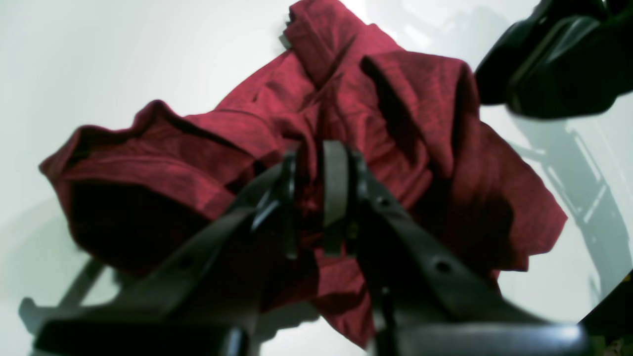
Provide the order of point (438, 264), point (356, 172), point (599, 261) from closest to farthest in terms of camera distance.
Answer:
1. point (438, 264)
2. point (356, 172)
3. point (599, 261)

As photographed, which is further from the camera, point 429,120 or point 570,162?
point 570,162

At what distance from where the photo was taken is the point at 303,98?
17.5 centimetres

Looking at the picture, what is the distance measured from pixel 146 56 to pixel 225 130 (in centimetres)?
9.1

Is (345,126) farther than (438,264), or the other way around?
(345,126)

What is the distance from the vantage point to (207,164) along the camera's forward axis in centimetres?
12.0

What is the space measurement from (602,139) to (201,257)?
41.0cm

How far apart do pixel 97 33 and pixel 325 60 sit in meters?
0.134

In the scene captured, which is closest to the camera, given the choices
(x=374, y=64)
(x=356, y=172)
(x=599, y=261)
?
(x=356, y=172)

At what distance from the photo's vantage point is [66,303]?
0.116 m

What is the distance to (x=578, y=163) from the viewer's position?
0.861 feet

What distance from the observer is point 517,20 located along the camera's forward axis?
30.6 centimetres

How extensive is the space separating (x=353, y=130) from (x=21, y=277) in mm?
160

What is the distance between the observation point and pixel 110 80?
14.8 cm

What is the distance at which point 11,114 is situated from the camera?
129 mm

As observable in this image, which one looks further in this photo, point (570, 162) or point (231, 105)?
point (570, 162)

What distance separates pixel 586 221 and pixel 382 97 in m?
0.250

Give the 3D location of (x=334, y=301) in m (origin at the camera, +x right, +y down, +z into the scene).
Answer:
(0.007, 0.066, 0.147)

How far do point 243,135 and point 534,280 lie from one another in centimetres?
23.6

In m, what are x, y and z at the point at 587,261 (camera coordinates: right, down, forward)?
(0.230, 0.070, 0.228)

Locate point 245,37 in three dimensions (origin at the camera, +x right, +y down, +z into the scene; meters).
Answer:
(-0.053, -0.098, 0.184)

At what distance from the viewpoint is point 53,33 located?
0.145m

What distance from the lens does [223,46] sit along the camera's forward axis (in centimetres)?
17.7
